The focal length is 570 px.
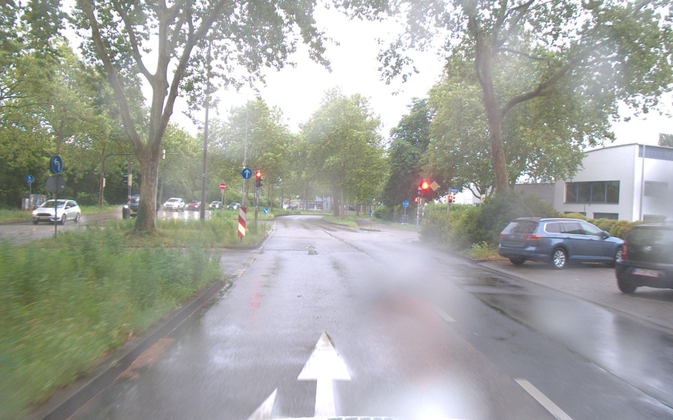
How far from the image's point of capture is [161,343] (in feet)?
20.5

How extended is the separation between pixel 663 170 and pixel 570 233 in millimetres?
51685

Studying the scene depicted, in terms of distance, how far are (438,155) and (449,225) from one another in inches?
1358

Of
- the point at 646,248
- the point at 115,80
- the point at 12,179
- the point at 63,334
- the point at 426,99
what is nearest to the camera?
the point at 63,334

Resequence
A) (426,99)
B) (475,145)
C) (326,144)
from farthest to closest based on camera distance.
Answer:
1. (426,99)
2. (326,144)
3. (475,145)

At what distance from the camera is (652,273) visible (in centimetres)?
1124

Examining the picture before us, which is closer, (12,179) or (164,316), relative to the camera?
(164,316)

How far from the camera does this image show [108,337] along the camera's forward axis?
5614 millimetres

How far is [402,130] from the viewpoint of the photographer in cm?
7099

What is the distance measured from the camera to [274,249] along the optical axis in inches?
801

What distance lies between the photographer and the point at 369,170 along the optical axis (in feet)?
207

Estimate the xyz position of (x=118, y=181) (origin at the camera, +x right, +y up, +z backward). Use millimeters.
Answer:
(-27808, 3531, -73153)

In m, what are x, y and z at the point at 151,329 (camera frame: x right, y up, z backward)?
(-1.98, -1.22, -6.13)

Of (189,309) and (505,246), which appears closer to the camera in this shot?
(189,309)

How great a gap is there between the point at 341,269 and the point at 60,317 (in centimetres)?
873

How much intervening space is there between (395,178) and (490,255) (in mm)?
48709

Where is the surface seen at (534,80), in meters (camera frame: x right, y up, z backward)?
(8.68, 5.43, -24.79)

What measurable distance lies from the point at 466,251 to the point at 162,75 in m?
12.7

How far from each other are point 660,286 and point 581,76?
46.3ft

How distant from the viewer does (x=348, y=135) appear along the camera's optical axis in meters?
61.4

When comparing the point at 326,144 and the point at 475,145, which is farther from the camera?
the point at 326,144

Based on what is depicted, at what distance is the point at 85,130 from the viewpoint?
157 ft

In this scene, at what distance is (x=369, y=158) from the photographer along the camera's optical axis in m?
64.4
